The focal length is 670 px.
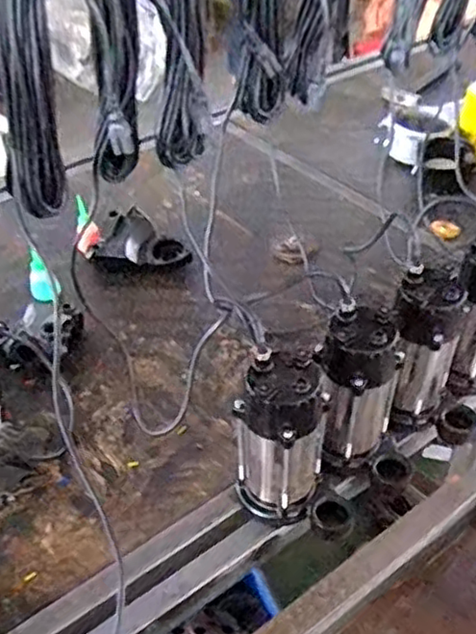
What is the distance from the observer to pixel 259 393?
729 mm

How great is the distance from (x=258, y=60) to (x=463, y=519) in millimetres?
700

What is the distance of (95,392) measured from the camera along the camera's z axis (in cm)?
103.8

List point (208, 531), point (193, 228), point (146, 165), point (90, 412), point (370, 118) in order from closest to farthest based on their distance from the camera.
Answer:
point (208, 531)
point (90, 412)
point (193, 228)
point (146, 165)
point (370, 118)

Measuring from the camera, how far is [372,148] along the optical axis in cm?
167.7

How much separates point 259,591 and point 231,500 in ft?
2.153

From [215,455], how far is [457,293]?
15.78 inches

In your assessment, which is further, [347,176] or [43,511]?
[347,176]

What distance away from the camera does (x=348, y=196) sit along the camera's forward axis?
1496mm

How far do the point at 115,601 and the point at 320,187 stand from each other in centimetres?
102.0

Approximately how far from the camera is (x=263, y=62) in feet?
3.204

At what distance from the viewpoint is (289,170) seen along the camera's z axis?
153.5 cm

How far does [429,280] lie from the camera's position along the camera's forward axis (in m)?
0.860

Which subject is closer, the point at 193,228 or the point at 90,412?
the point at 90,412

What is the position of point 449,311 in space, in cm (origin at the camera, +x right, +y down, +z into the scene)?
(26.7, -0.5, 83.8)

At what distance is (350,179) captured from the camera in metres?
1.641

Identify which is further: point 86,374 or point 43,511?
point 86,374

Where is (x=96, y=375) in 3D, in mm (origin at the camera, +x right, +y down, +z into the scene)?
(-222, 96, 1064)

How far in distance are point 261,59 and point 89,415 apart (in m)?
0.556

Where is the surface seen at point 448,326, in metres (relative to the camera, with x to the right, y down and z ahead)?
(0.269, 0.014, 0.844)

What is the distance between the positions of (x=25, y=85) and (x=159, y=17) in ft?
0.779

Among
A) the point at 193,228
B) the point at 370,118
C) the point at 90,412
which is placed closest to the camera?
the point at 90,412

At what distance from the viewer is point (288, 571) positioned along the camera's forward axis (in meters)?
1.426
